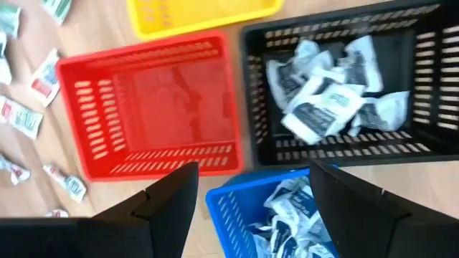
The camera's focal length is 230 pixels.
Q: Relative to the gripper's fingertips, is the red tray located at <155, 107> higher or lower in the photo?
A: Higher.
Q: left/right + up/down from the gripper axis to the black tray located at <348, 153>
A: Right 3.2 in, then down 1.0 in.
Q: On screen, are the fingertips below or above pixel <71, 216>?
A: Above.
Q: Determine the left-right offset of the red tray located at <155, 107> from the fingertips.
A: Left 3.6 in.
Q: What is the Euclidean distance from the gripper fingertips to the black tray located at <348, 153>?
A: 4.4 in.
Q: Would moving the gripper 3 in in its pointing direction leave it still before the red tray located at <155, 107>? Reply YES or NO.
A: YES.
